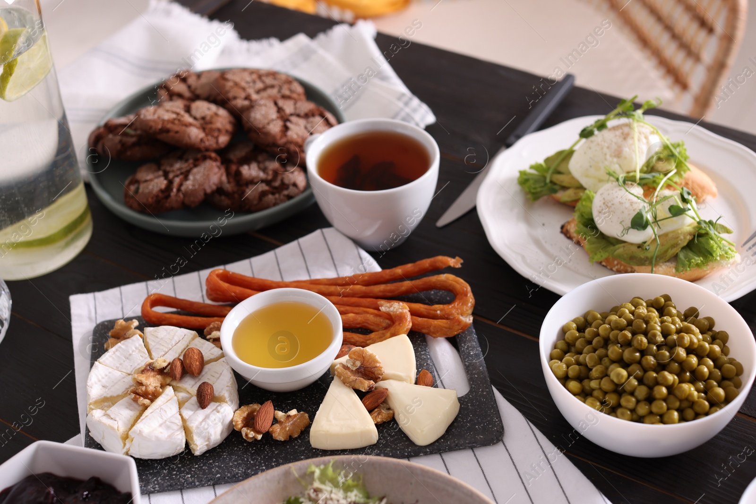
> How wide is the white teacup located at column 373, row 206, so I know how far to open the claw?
approximately 105 millimetres
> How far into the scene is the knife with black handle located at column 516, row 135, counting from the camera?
approximately 786 millimetres
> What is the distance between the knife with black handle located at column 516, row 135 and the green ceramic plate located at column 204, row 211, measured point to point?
approximately 287 millimetres
